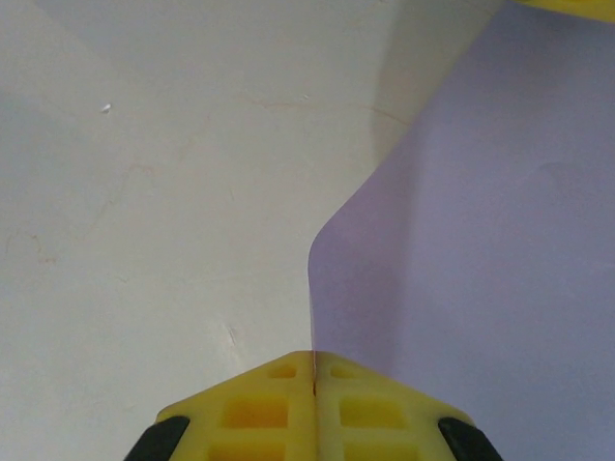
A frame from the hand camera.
[request] What's the range from the camera to pixel (552, 281) in cm? Use a full sentence.
[reply] The distance between the camera and pixel (552, 281) comes out to 10.4 centimeters.
[request] Work out how far the paper at (497, 217) is from the camera's viewpoint. Use cm. Use a full sentence.
[reply] The scene depth at the paper at (497, 217) is 11.3 centimeters.
[request] Need depth of pixel (308, 29) from the camera. Use cm. Use a full sentence.
[reply] Relative to the camera, pixel (308, 29) sits at a depth of 15.8 centimeters.
[request] Pixel (277, 16) — depth in cm? Use a full sentence.
[reply] From the lens, pixel (277, 16) is about 16.5 centimeters away.
[request] Please report the distance between the lens and pixel (82, 63). Use cm. Use a full sentence.
[reply] The z-distance from the camera to pixel (82, 63) is 20.7 centimeters.
